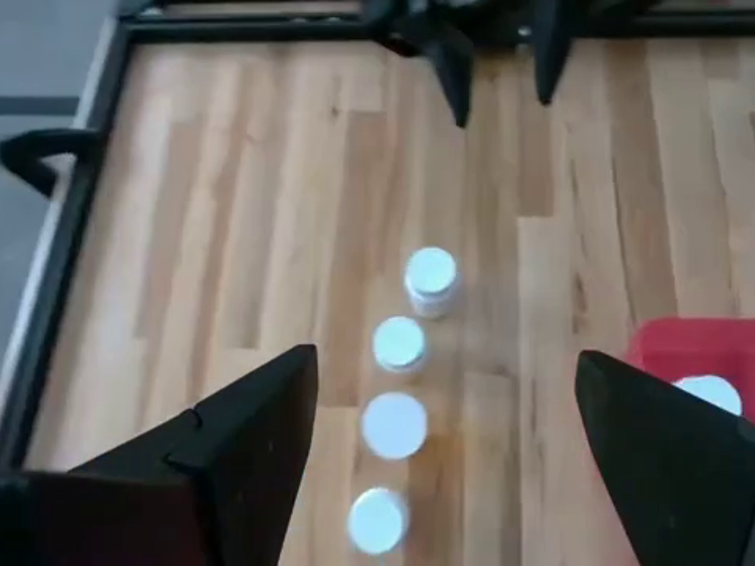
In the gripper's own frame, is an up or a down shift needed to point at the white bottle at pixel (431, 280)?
down
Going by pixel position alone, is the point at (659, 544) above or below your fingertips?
below
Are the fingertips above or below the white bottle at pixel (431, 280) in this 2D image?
below
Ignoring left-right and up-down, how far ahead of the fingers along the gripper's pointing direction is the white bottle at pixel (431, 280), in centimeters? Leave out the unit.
25.8
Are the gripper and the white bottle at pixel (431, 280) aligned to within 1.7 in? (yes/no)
no
